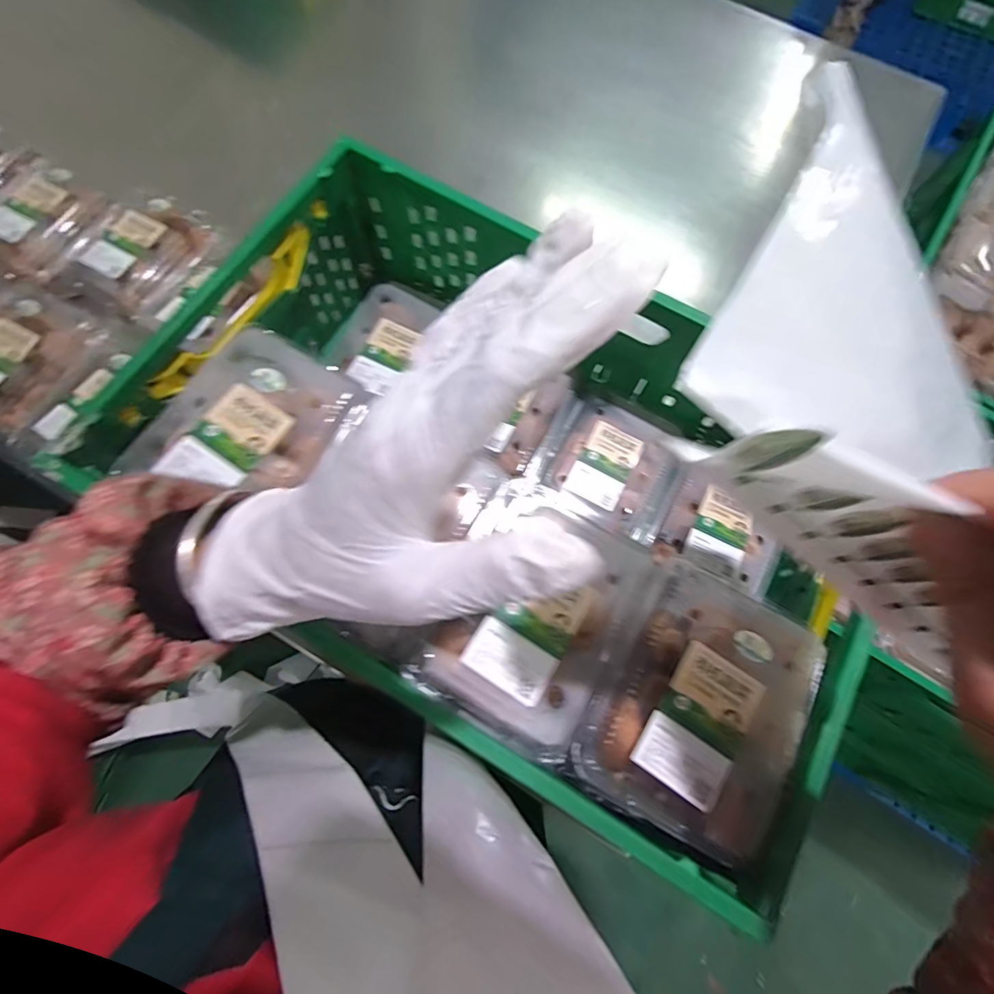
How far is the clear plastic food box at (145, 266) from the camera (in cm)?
61.2
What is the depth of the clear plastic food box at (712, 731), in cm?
34.7
